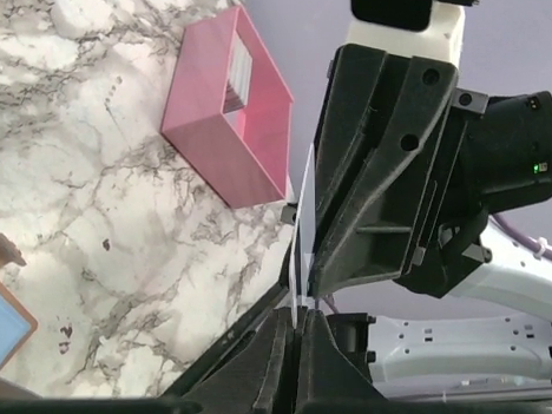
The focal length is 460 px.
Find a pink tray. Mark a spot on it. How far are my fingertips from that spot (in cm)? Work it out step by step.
Where the fingertips would meet: at (297, 320), depth: about 14.9 cm
Pink tray: at (240, 155), depth: about 47.7 cm
Forward = object depth - fingertip depth = 47.7 - 14.9 = 32.8 cm
Right of the fingertips: about -7.5 cm
Down from the fingertips: about -12.9 cm
Straight-line distance = sqrt(forward^2 + right^2 + down^2) = sqrt(32.8^2 + (-7.5)^2 + (-12.9)^2) = 36.0 cm
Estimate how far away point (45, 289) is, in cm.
31.4
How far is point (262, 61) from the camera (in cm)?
56.7
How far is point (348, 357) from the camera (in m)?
0.519
